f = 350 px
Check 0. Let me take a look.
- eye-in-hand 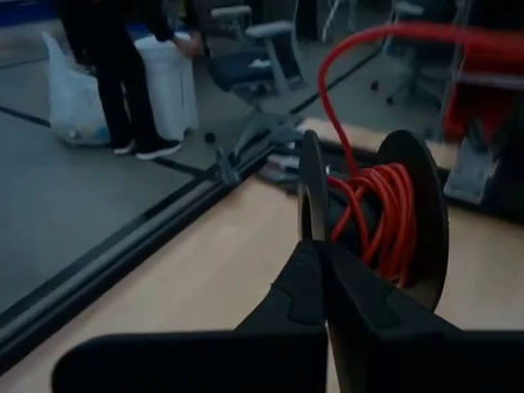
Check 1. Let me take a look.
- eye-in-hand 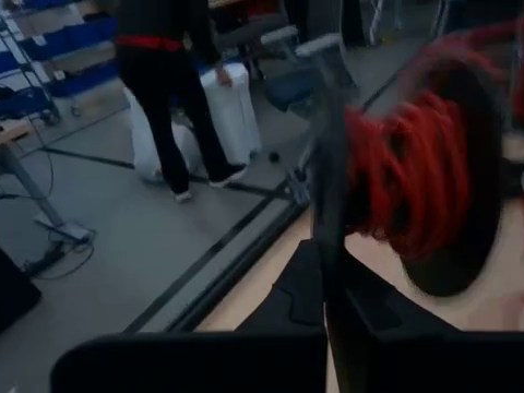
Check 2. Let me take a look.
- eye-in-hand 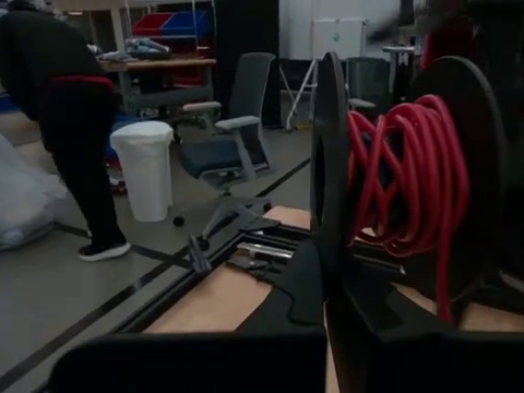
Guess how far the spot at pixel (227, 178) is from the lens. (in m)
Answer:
2.11
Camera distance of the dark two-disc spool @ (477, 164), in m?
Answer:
0.09
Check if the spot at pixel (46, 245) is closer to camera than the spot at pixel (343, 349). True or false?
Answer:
false
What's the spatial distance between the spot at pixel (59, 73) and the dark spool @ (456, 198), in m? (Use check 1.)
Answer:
6.23
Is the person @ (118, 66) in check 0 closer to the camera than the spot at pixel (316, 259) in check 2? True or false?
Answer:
false
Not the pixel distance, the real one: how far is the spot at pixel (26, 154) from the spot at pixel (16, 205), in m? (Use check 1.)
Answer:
1.54
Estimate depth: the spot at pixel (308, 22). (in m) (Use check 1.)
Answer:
2.11
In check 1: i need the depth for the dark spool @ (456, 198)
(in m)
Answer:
0.10
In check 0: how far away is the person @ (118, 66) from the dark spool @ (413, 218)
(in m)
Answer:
2.27
